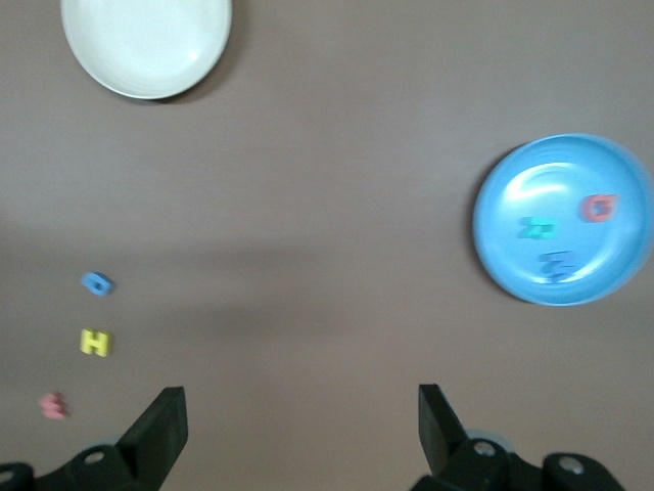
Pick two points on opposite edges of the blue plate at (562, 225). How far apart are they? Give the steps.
Actual size ≈ 19.8 cm
Edge pixels: (563, 134), (563, 305)
Size in the image = 305 - 134 = 171 px
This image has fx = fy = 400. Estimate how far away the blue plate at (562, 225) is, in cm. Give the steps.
Depth = focal length * actual size / size in the image = 400 * 19.8 / 171 = 46.3 cm
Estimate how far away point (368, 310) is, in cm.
50.1
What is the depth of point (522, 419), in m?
0.50
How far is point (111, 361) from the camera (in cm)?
53.3
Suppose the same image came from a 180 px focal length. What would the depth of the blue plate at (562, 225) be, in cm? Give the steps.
Depth = focal length * actual size / size in the image = 180 * 19.8 / 171 = 20.8 cm
